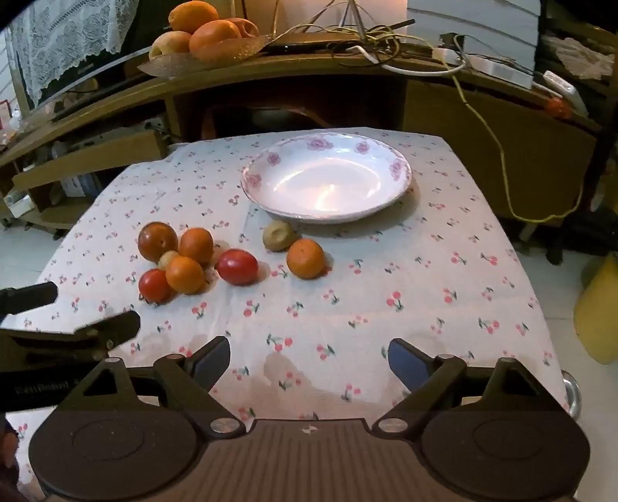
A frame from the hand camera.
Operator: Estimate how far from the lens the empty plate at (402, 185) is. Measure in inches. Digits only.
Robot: 10.4
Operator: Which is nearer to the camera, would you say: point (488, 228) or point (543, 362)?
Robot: point (543, 362)
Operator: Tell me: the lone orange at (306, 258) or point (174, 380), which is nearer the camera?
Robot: point (174, 380)
